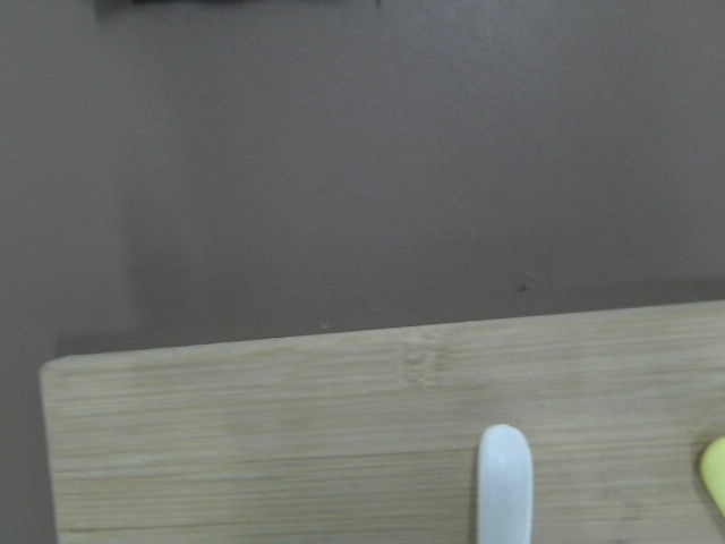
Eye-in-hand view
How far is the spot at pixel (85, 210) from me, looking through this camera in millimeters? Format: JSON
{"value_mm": 211}
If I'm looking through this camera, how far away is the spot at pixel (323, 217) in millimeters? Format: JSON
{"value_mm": 202}
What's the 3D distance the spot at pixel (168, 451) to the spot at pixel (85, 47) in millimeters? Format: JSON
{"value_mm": 162}
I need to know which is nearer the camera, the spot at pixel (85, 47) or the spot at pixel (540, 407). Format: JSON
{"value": "spot at pixel (540, 407)"}
